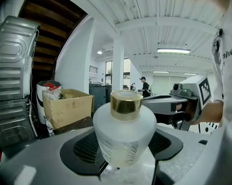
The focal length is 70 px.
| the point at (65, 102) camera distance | 571 mm. |
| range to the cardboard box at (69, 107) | 617 mm. |
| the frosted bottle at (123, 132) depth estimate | 66 mm. |
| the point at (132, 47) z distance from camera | 2454 mm. |
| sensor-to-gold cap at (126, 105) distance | 66 mm. |
